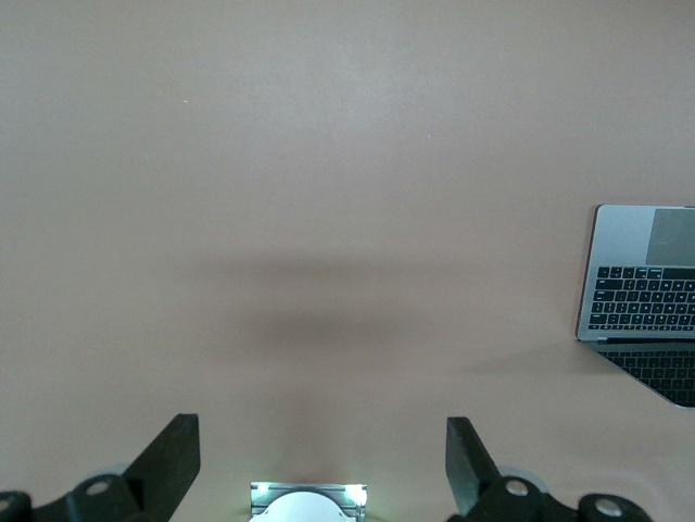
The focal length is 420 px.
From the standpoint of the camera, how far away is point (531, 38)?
1.800 feet

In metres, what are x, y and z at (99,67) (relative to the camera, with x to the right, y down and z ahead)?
(-0.328, -0.258, 0.543)

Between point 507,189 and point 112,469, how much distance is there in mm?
762

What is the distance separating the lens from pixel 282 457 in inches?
27.17

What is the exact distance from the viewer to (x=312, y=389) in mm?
662

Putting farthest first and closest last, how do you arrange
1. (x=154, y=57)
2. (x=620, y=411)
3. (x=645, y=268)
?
(x=620, y=411) > (x=645, y=268) > (x=154, y=57)

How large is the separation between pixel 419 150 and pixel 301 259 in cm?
22.6

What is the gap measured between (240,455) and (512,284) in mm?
512

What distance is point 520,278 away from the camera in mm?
628

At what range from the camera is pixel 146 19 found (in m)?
0.531

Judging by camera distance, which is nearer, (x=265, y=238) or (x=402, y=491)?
(x=265, y=238)

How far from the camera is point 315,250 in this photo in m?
0.609

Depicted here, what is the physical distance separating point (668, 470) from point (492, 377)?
0.364 metres

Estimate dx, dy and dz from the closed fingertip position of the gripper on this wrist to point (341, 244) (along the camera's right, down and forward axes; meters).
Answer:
(-0.003, -0.093, 0.443)

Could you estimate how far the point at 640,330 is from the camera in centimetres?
65.0

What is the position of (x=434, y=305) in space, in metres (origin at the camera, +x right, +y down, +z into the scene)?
(0.127, 0.059, 0.634)

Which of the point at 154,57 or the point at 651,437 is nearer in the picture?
the point at 154,57

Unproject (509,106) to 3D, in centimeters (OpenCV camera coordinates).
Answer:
(21.6, -21.7, 56.8)

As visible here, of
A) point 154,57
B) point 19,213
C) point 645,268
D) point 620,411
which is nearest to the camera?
point 154,57

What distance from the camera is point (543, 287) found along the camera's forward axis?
2.075 feet

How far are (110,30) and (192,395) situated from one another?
0.522m

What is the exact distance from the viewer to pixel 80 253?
60.1 centimetres

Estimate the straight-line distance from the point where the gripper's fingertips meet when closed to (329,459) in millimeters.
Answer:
589

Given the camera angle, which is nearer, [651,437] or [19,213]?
[19,213]

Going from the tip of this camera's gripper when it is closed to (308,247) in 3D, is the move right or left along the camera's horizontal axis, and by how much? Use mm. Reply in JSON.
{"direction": "left", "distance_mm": 50}

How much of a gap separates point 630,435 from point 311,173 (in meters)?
0.675

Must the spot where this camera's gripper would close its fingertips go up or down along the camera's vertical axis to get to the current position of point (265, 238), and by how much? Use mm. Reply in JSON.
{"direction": "up", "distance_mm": 101}
